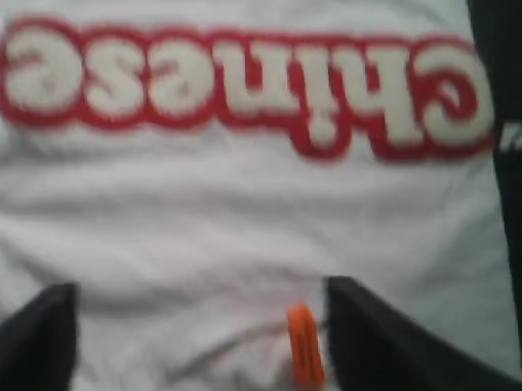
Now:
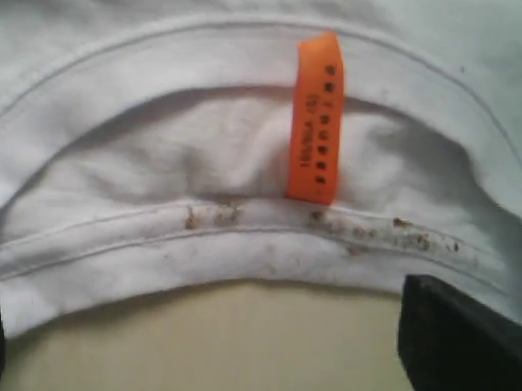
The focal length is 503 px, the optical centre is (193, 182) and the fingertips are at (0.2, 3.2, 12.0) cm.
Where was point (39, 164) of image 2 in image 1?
out of view
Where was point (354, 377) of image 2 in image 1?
out of view
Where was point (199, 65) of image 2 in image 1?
[230, 323]
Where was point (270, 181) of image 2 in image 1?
[284, 379]
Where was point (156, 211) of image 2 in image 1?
out of view
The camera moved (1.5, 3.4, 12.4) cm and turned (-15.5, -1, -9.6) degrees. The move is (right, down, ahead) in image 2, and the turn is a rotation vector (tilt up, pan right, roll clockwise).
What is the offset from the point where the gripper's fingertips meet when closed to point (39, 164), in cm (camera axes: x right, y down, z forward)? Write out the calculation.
Match in image 1: out of view, so can't triangulate
Estimated depth ≈ 13.4 cm
Right of the camera = (x - centre x) * depth / focal length = (39 - 193) * 13.4 / 503 = -4.1 cm
Down from the camera = (y - centre y) * depth / focal length = (164 - 182) * 13.4 / 503 = -0.5 cm
From the fingertips = (right, down, depth) - fingertips = (-4.1, -0.5, 13.4) - (0.2, 3.2, 12.0) = (-4.3, -3.7, 1.4) cm
Would the fingertips close on that exact spot? no
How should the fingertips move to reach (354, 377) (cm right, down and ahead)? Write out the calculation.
Match in image 1: out of view, so can't triangulate
Estimated depth ≈ 16.8 cm
Right of the camera = (x - centre x) * depth / focal length = (354 - 193) * 16.8 / 503 = 5.4 cm
Down from the camera = (y - centre y) * depth / focal length = (377 - 182) * 16.8 / 503 = 6.5 cm
From the fingertips = (right, down, depth) - fingertips = (5.4, 6.5, 16.8) - (0.2, 3.2, 12.0) = (5.2, 3.3, 4.8) cm
Would the fingertips close on that exact spot? no
